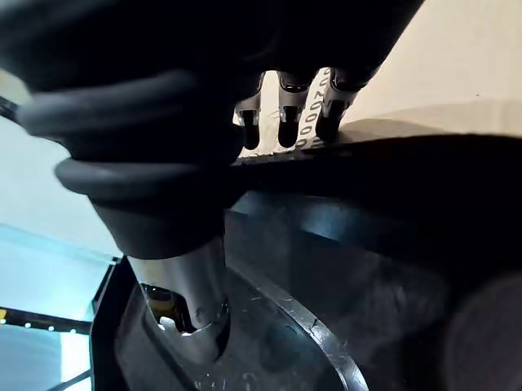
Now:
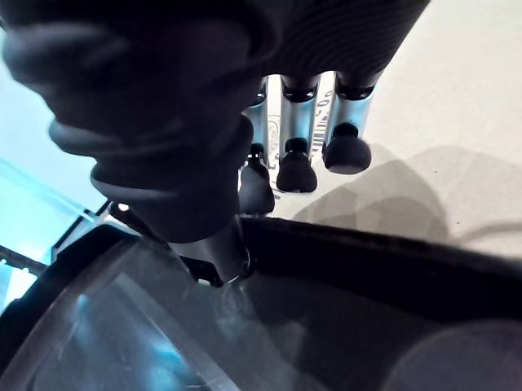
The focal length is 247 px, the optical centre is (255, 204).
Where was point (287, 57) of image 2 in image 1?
on the gripper
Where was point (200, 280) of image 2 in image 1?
on the gripper
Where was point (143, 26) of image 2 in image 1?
on the gripper
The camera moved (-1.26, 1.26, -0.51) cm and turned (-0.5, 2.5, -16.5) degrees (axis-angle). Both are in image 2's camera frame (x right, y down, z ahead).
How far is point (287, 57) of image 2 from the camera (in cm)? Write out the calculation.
Same point in image 1: it moves with the camera, so can't triangulate
Depth ≈ 6.9 cm
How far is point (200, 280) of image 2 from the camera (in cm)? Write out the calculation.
Same point in image 1: it moves with the camera, so can't triangulate
Depth ≈ 10.3 cm
